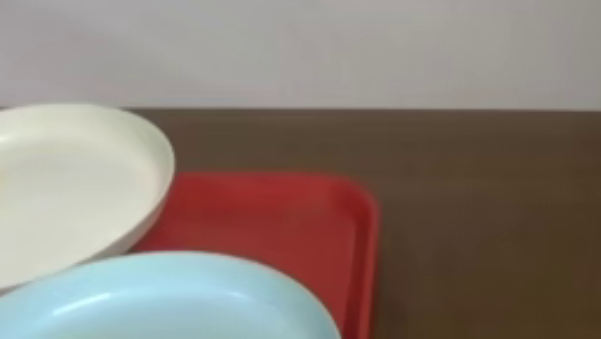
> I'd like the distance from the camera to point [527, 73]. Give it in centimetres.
59.5 centimeters
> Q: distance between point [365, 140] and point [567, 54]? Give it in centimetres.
17.8 centimeters
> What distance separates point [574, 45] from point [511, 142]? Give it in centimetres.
10.0 centimeters
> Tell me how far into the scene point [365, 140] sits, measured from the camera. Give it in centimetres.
57.5 centimeters
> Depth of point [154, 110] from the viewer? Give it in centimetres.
65.1 centimeters
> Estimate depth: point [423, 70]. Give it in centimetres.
60.7 centimeters
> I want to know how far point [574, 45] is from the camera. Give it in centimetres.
57.8 centimeters
